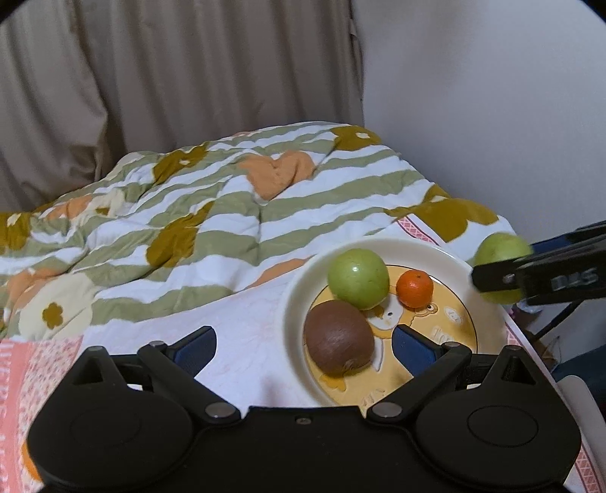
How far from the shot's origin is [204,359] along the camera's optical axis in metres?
0.127

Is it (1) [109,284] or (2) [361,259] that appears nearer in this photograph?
(2) [361,259]

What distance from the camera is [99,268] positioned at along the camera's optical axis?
0.566m

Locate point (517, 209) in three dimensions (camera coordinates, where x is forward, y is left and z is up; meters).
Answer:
(0.609, -0.590, 0.153)

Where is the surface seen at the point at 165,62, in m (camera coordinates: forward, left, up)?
(0.844, 0.576, 0.837)

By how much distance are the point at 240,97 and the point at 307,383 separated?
4.068ft

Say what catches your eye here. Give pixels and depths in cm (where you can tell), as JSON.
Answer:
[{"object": "mandarin", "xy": [415, 288], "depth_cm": 24.2}, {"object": "green fruit", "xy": [358, 278], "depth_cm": 23.5}, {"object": "plate", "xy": [487, 307]}]

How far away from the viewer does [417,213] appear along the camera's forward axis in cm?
52.3

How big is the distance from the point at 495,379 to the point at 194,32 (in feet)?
4.317

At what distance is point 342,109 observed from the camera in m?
1.222

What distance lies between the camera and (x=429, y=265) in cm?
27.5

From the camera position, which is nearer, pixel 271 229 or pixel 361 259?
pixel 361 259

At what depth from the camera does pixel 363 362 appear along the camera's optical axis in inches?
8.10

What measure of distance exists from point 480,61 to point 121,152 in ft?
4.580

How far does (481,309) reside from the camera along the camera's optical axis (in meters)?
0.231

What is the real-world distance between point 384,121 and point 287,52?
1.769ft

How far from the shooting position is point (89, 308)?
516 millimetres

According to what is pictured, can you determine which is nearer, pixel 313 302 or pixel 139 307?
pixel 313 302
